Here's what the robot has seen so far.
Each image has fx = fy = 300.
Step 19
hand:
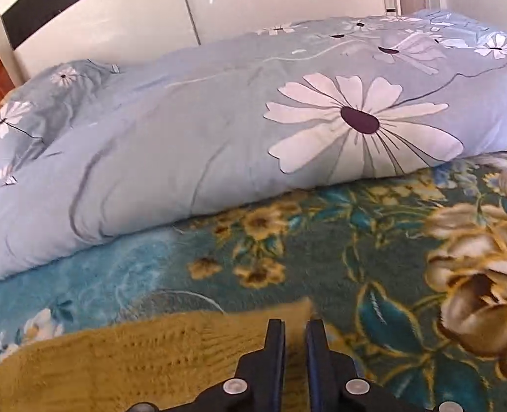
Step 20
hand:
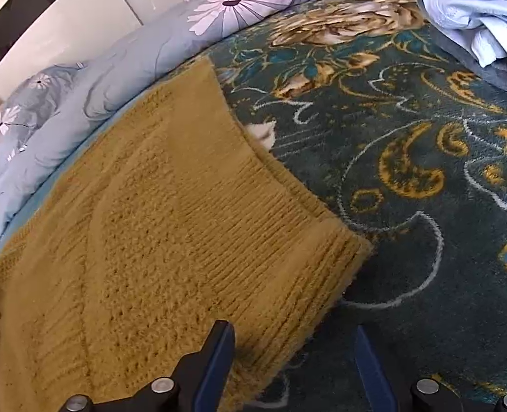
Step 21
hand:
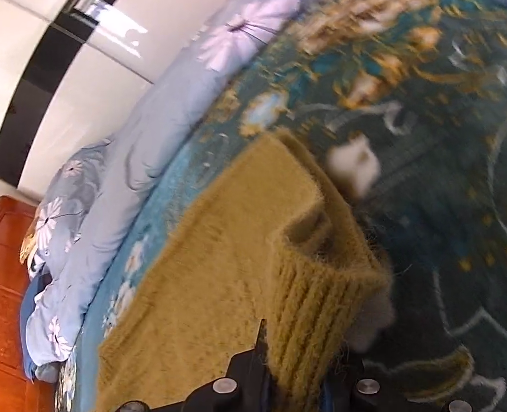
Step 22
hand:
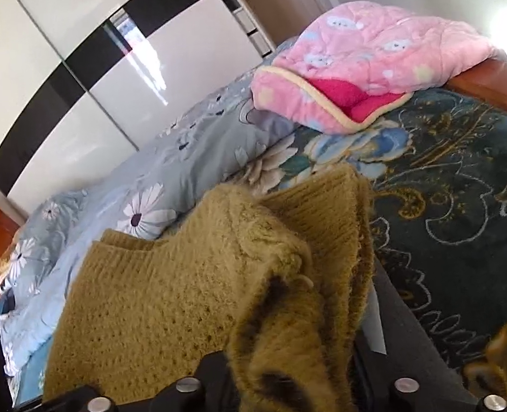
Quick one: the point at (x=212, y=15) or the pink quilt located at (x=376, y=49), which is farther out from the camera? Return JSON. {"result": "point at (x=212, y=15)"}
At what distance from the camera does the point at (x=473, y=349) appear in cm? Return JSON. {"result_cm": 15.1}
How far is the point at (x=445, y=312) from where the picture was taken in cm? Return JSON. {"result_cm": 18.5}
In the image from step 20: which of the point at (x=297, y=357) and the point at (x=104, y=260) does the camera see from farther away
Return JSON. {"result": "point at (x=104, y=260)"}
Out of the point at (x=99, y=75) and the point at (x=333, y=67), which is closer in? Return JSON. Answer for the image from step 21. {"result": "point at (x=333, y=67)"}
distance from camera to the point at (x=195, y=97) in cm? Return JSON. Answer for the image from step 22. {"result_cm": 180.1}
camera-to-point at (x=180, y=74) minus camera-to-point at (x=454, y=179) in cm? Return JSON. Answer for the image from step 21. {"result_cm": 47.1}
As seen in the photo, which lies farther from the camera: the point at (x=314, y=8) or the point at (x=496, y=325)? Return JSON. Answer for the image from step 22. {"result": "point at (x=314, y=8)"}
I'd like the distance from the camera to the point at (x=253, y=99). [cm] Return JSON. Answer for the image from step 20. {"result_cm": 28.9}
